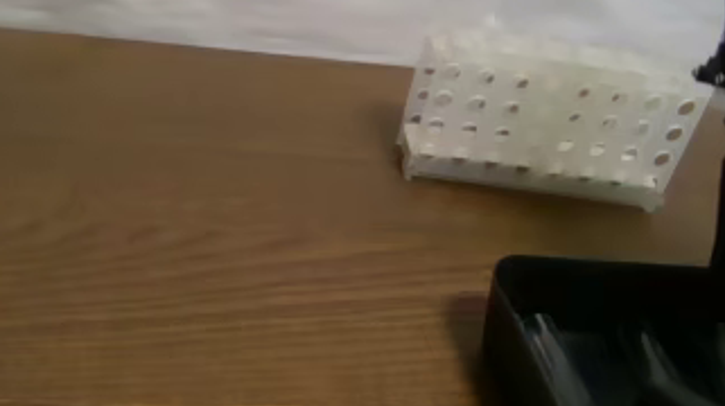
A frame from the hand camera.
What's the z-distance of the white rack near x=549, y=129 from the camera? Answer: 505 mm
What's the z-distance of the spot at pixel x=303, y=222 from the camera? Answer: 435 mm
What's the z-distance of the spot at pixel x=416, y=285 from the camera? Answer: 410 mm
What's the z-distance of the spot at pixel x=452, y=154 from the camera? Answer: 504 mm
What's the z-distance of the spot at pixel x=387, y=59 from the camera? Answer: 661 mm
What's the z-distance of the spot at pixel x=443, y=305 from the camera? Answer: 403 mm
